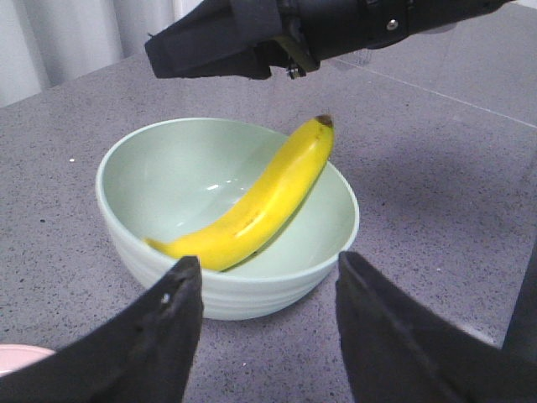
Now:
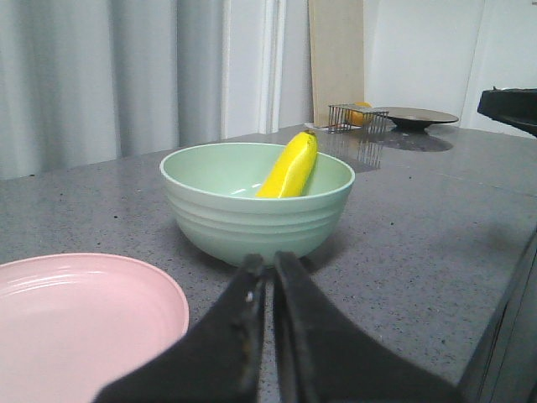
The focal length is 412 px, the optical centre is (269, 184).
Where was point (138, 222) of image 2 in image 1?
[72, 229]
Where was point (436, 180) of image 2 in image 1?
[438, 109]
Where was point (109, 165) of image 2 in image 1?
[32, 107]
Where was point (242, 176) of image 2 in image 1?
[200, 163]
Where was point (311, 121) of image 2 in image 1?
out of view
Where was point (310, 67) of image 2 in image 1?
out of view
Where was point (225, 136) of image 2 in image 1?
hidden
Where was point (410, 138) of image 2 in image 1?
hidden
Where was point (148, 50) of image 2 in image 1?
out of view
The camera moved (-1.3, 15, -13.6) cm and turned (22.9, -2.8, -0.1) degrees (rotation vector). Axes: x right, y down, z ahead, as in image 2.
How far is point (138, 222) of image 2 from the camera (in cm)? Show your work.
Same point in image 1: (72, 229)
Lens distortion: small
With the camera's turn undone = (72, 229) rotated by (-22.9, 2.8, 0.1) degrees = (72, 410)
Disparity in y = 410 − 222 = 188 px
Pixels from centre = 410 − 184 = 226 px
Depth = (focal length × move down − pixels from centre × move ahead) ÷ disparity = (412 × 15 − 226 × (-13.6)) ÷ 188 = (6180 − (-3073.6)) ÷ 188 = 9253.6 ÷ 188 = 49.2 cm
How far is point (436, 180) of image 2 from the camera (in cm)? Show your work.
Same point in image 1: (438, 109)
Lens distortion: small
With the camera's turn undone = (438, 109) rotated by (-22.9, 2.8, 0.1) degrees = (464, 277)
Disparity in y = 277 − 180 = 97 px
Pixels from centre = 277 − 184 = 93 px
Depth = (focal length × move down − pixels from centre × move ahead) ÷ disparity = (412 × 15 − 93 × (-13.6)) ÷ 97 = (6180 − (-1264.8)) ÷ 97 = 7444.8 ÷ 97 = 76.8 cm
